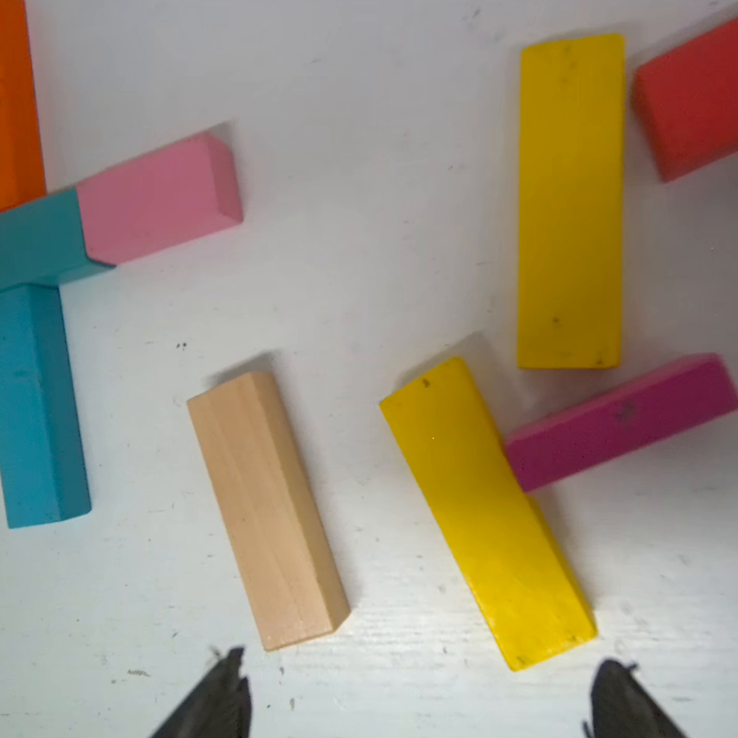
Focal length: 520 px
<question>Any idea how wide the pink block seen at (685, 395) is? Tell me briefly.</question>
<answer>Approximately 0.6 inches.</answer>
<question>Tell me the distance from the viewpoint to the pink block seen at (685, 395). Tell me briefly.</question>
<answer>Estimated at 5.4 inches.</answer>
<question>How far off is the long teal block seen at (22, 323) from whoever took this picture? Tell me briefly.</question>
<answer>Maybe 8.2 inches.</answer>
